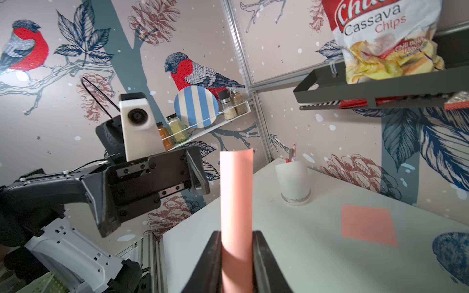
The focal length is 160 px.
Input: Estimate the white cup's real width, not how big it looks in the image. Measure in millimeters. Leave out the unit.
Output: 104
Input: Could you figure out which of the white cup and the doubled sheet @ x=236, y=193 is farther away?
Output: white cup
